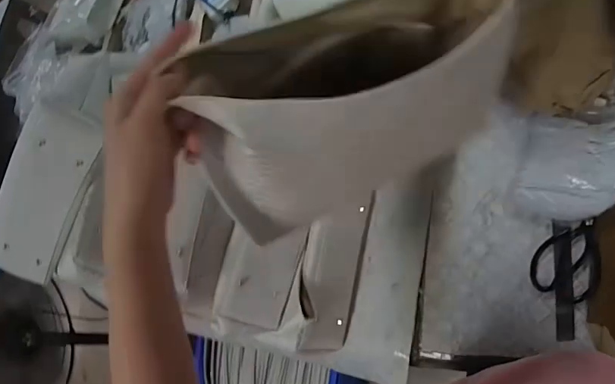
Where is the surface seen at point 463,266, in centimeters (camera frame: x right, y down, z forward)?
(23.5, 11.5, 68.0)

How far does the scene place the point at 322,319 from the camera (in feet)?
2.270

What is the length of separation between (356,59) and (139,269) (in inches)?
10.35

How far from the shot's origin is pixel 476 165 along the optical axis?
709 millimetres

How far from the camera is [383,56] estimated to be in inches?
16.70

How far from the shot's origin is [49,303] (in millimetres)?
1463

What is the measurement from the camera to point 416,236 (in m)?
0.725

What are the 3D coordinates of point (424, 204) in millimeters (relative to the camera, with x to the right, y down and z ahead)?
(185, 20, 729)

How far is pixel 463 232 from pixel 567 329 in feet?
0.730

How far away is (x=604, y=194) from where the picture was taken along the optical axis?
565 mm

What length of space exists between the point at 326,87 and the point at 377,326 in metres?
0.425

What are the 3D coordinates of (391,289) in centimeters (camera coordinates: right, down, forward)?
(13.0, 15.4, 71.8)

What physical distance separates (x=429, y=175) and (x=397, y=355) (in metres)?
0.296

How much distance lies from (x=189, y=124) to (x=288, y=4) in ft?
1.709

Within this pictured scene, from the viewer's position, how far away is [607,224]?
58.3 cm

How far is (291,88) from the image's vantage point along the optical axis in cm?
41.6

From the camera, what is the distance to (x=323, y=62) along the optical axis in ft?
1.346
